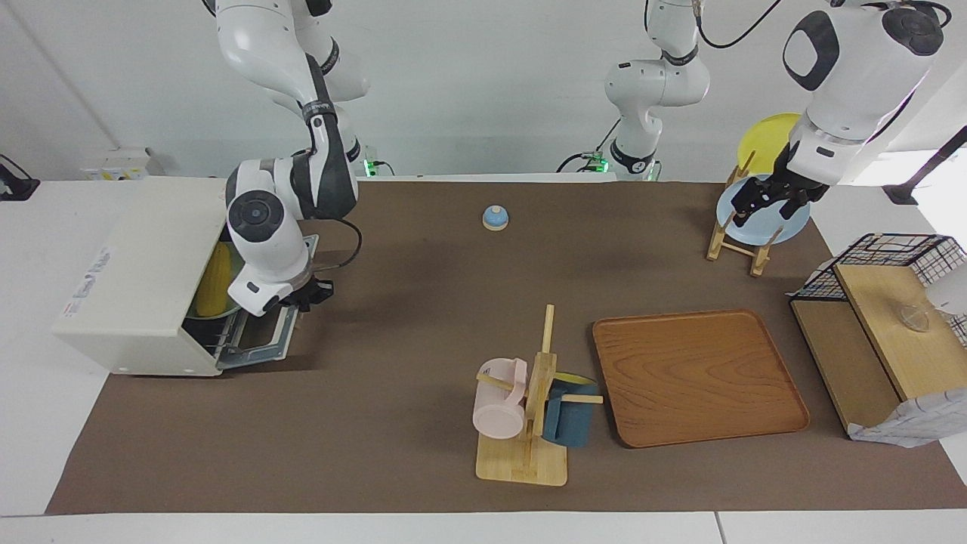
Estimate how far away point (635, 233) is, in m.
1.143
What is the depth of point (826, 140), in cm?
61.9
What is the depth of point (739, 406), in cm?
89.4
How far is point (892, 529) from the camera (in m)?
0.781
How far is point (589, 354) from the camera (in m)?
0.958
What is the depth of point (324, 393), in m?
0.900
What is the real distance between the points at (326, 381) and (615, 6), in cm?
141.5
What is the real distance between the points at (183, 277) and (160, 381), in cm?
25.0
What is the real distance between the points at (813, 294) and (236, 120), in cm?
192.9
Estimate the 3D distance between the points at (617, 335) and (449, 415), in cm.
38.6
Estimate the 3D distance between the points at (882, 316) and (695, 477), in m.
0.449
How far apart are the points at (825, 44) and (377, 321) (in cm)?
87.0
